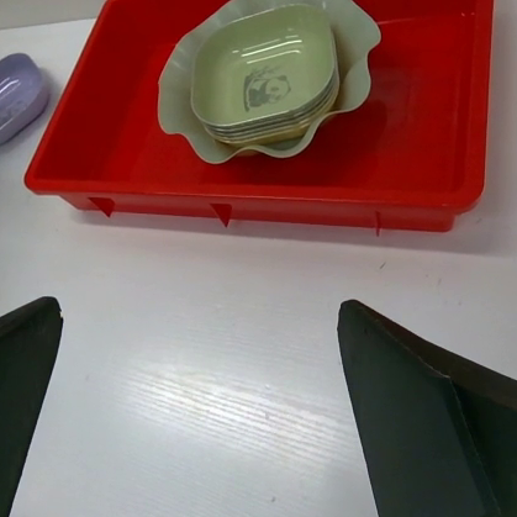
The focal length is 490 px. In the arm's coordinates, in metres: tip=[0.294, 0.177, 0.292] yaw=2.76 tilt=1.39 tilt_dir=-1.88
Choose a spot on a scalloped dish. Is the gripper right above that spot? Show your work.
Scalloped dish: at (357, 32)
Going straight down, the gripper lands at: (343, 434)
Error right in the image ≈ 0.068 m
Error up in the image ≈ 0.348 m
Image right, in the arm's axes = (cos(yaw), sin(yaw)) = (cos(2.76), sin(2.76)) = (-0.928, 0.372)
Image up, in the arm's axes = (-sin(yaw), cos(yaw)) = (-0.372, -0.928)
Move = error right * image right + error up * image up = 0.068 * (-0.928, 0.372) + 0.348 * (-0.372, -0.928) = (-0.193, -0.298) m
Goal = tip + move = (0.294, 0.177) + (-0.193, -0.298) = (0.101, -0.121) m
Length of the move = sqrt((-0.193)^2 + (-0.298)^2) = 0.355 m
Lined up (within 0.02 m)? 0.355 >= 0.02, so no
